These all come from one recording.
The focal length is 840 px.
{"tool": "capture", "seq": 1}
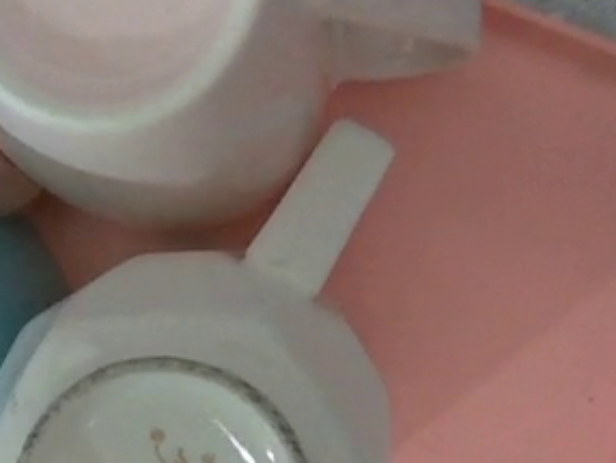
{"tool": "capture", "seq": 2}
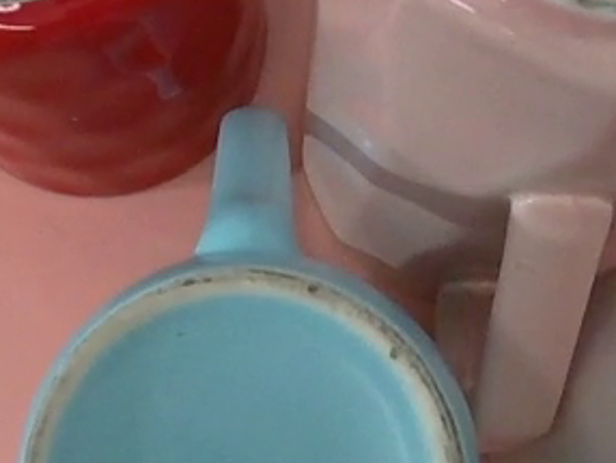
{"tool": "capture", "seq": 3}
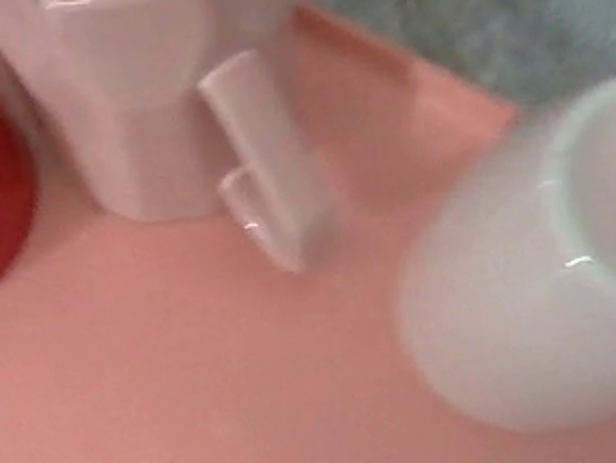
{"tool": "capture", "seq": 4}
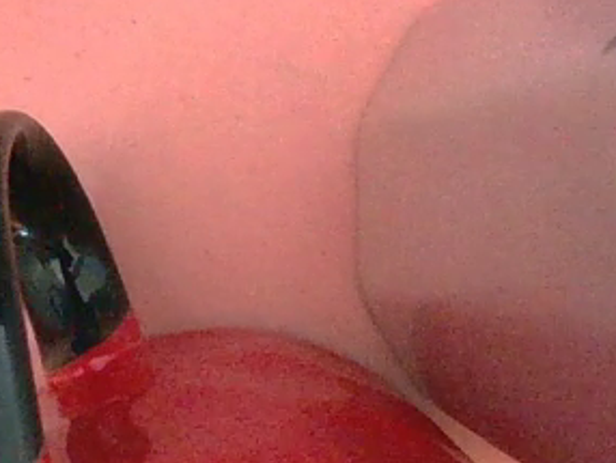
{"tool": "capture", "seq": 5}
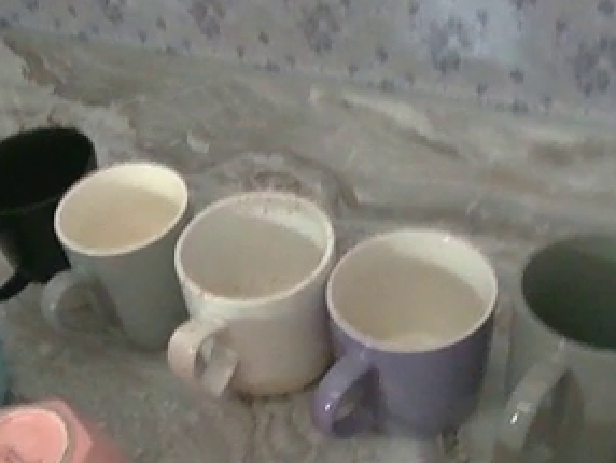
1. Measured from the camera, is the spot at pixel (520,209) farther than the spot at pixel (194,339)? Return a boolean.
True
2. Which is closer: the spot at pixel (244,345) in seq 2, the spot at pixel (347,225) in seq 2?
The spot at pixel (244,345) in seq 2
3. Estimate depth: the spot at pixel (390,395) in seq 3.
0.259 m
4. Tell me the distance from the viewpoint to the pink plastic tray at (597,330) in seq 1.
0.234 m
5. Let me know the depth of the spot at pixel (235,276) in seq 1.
0.142 m
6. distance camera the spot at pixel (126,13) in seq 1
0.132 m
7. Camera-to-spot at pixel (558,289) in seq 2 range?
0.141 m
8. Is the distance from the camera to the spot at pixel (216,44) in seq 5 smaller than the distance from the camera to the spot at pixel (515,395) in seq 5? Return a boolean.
False
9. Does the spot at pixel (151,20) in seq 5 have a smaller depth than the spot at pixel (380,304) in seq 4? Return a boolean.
False
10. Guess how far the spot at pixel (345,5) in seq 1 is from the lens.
0.152 m
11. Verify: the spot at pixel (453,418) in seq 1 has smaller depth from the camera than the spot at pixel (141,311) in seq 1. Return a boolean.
False
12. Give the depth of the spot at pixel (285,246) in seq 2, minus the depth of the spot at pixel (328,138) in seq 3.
-0.163 m
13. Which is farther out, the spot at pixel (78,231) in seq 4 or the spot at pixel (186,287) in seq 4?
The spot at pixel (186,287) in seq 4
